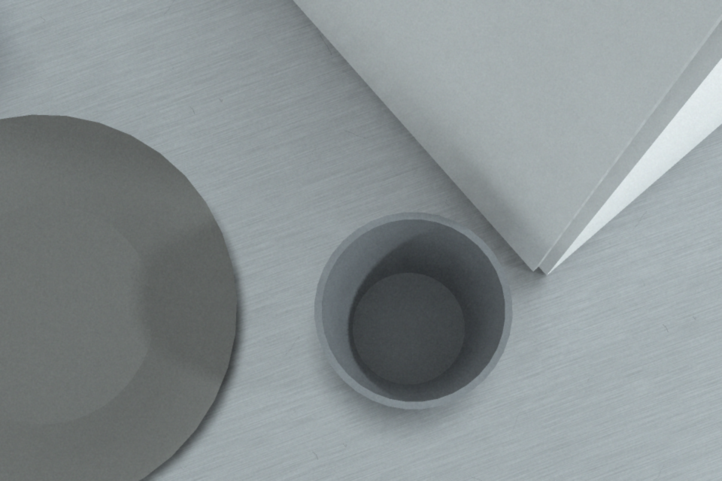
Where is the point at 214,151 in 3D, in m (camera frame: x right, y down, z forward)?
(-0.068, -0.041, 0.850)

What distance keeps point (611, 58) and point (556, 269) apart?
1.174 feet

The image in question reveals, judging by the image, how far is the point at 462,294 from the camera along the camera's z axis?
82.3cm

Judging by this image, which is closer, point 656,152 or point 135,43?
point 656,152

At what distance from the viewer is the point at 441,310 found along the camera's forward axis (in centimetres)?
83.6

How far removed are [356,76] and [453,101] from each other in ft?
0.488

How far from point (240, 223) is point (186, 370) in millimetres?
74

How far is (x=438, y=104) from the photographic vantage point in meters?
0.743

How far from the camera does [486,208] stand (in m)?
0.826

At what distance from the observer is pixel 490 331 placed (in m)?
0.777

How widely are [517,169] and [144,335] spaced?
8.55 inches

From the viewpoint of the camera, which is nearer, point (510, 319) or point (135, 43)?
point (510, 319)

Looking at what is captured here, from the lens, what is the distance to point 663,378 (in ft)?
2.740

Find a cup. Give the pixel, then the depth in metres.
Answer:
(413, 310), 0.836 metres

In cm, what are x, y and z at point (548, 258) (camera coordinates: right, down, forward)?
(8.2, 0.8, 80.6)

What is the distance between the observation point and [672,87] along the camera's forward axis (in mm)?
477

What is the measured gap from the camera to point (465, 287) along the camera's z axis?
0.811 metres

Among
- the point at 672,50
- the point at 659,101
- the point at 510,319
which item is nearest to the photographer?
the point at 672,50
